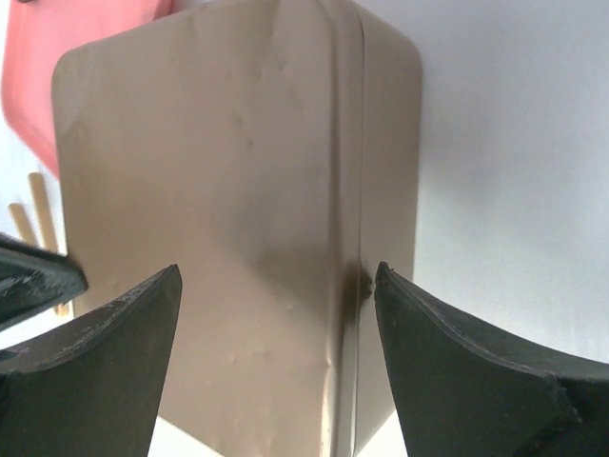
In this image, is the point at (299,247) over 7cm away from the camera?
Yes
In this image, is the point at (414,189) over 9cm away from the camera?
Yes
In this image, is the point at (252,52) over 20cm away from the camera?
No
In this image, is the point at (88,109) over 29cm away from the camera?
No
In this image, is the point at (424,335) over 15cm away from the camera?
No
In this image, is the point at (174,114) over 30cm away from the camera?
No
